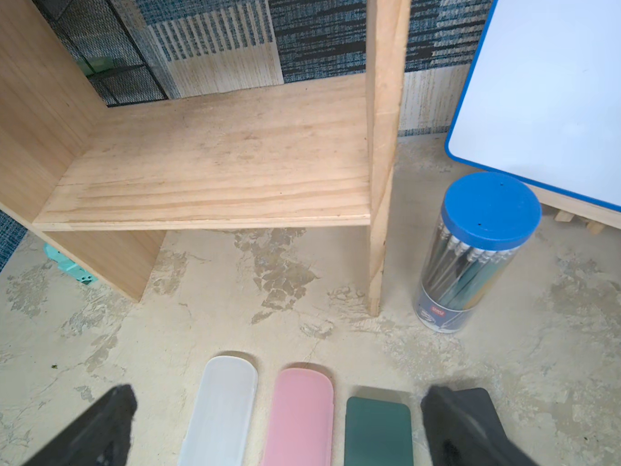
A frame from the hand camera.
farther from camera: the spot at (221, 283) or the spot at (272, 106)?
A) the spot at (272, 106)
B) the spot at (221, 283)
B
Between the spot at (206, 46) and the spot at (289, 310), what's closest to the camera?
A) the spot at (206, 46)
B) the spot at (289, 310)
B
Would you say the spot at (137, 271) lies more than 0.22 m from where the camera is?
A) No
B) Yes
B
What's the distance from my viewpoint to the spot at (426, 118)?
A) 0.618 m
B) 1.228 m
A
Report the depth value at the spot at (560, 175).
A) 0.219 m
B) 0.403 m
B
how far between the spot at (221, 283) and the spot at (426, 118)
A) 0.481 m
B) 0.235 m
A
